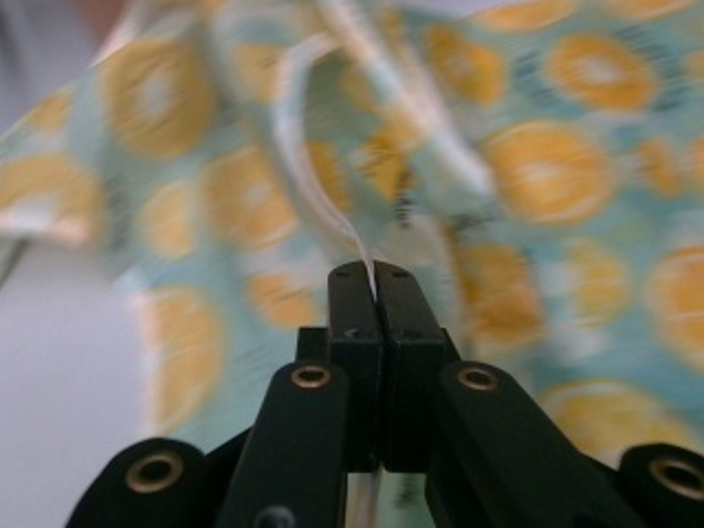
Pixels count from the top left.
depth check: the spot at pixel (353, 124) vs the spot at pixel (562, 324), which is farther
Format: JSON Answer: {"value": "spot at pixel (353, 124)"}
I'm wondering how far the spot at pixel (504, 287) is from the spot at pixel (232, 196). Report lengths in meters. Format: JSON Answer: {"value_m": 0.107}
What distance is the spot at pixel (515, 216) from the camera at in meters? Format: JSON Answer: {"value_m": 0.185}
